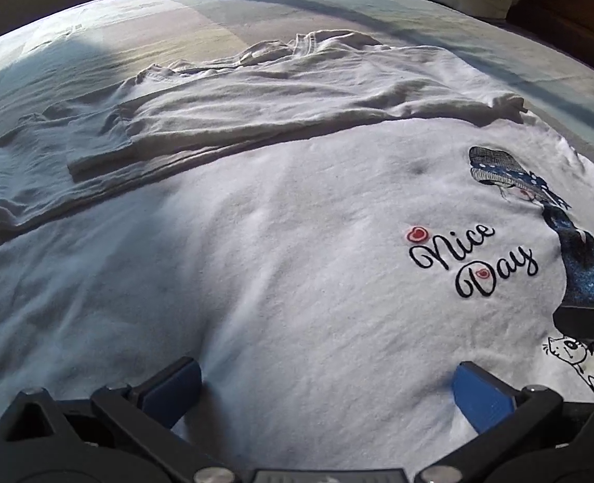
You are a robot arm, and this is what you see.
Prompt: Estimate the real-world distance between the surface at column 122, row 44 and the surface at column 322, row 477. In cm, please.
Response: 58 cm

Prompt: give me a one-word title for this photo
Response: laundry

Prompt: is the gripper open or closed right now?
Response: it's open

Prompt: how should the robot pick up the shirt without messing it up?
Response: pinch an edge gently and lift slowly

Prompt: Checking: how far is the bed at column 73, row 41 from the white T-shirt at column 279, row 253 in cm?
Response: 63 cm

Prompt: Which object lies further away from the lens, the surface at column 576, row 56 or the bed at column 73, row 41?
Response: the surface at column 576, row 56

